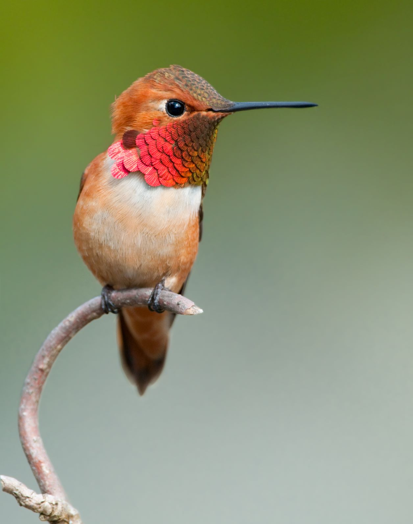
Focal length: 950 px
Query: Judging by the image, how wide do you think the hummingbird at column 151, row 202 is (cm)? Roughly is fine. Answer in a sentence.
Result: I'd say 2 centimetres.
